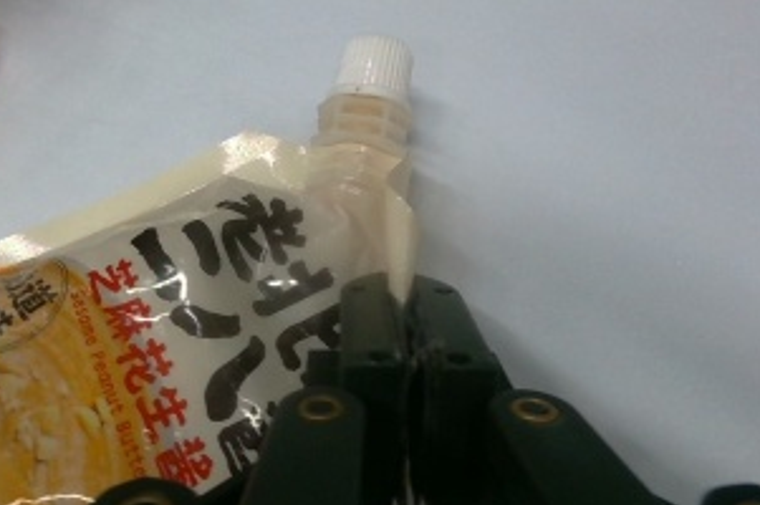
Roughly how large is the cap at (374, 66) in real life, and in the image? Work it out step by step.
Real size: about 1.5 cm
Opposite edges: (342, 61), (409, 73)
Apparent size = sqrt((409 - 342)^2 + (73 - 61)^2) = 68 px
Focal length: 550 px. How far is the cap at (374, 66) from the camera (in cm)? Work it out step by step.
Distance from the camera = focal length * real size / apparent size = 550 * 1.5 / 68 = 12.1 cm
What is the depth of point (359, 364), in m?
0.073
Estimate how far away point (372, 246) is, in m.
0.098
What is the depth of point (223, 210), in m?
0.118
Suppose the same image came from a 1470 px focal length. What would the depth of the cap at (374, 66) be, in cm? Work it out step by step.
Distance from the camera = focal length * real size / apparent size = 1470 * 1.5 / 68 = 32.4 cm
